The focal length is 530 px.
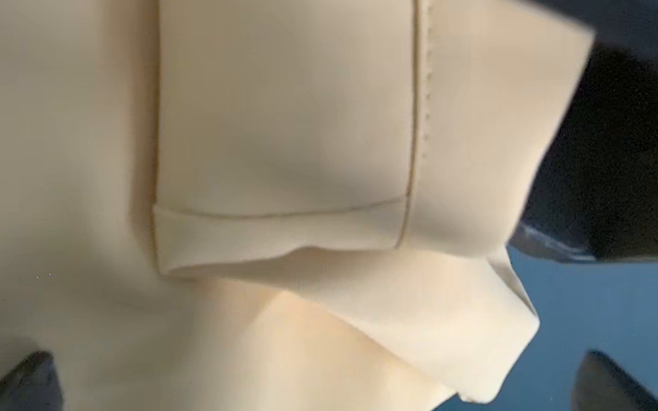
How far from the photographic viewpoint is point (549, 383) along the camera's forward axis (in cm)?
28.5

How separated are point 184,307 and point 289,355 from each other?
0.117 ft

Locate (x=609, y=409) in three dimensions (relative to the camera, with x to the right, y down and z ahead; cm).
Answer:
(4.5, 2.9, 9.5)

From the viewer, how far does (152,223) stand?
0.112 meters

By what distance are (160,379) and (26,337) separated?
0.099 feet

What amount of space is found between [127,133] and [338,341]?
0.272 ft

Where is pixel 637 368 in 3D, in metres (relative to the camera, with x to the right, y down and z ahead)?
(0.217, 0.102, 0.409)

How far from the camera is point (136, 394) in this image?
0.376 ft

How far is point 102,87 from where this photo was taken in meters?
0.099

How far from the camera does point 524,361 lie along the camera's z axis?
26.1 cm

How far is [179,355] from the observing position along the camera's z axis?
4.74 inches

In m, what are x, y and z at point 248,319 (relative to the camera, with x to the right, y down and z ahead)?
(-0.019, 0.024, 0.133)

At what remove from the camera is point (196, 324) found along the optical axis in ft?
0.402

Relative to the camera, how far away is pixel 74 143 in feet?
0.319

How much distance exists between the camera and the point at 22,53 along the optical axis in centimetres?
8.7
